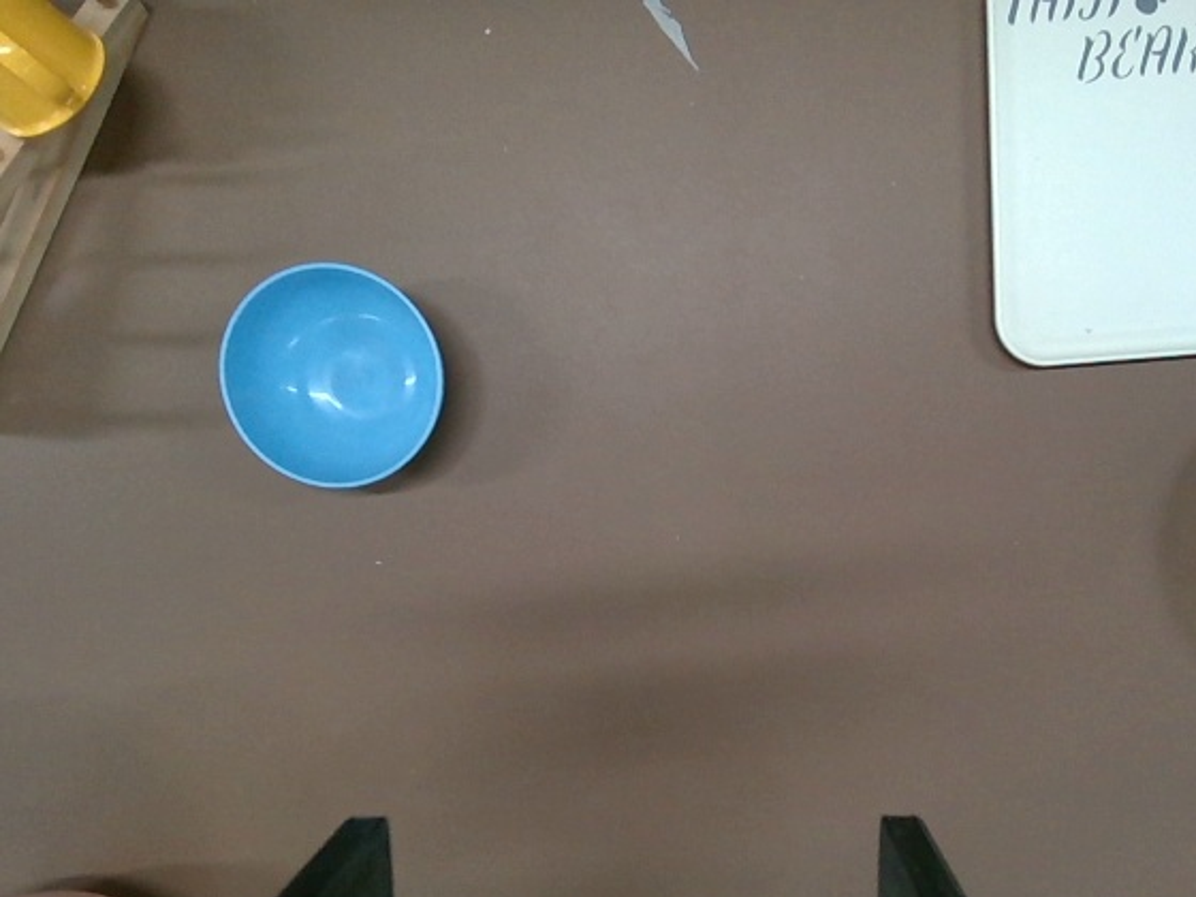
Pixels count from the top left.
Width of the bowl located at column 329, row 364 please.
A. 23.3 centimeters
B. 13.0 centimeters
B. 13.0 centimeters
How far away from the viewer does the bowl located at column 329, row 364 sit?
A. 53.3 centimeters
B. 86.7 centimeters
A. 53.3 centimeters
